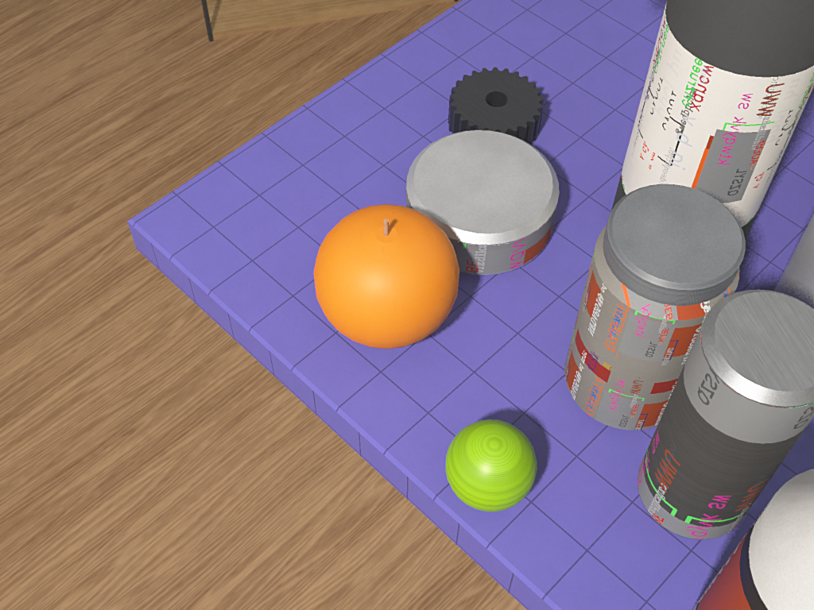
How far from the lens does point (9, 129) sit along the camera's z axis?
1944 mm

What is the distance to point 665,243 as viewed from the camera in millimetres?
424

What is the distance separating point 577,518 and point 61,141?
167.3cm

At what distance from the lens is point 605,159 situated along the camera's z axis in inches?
24.38

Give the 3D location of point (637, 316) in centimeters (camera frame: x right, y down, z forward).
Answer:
(9.8, 0.5, 43.0)

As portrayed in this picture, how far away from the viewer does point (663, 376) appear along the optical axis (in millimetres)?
463

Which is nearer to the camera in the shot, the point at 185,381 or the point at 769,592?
the point at 769,592

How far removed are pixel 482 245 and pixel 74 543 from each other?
112.6 cm

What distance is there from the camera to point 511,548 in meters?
0.475

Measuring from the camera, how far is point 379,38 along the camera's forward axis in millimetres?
2106

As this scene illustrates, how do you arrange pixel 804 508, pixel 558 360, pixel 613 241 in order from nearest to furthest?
pixel 804 508 < pixel 613 241 < pixel 558 360

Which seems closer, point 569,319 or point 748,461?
point 748,461

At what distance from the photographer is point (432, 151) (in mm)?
574

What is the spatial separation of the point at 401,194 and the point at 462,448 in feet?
0.631

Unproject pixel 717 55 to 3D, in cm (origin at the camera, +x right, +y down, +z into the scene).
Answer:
(13.5, -10.9, 44.2)

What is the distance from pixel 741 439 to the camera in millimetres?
395

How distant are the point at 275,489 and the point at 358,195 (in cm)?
99.3
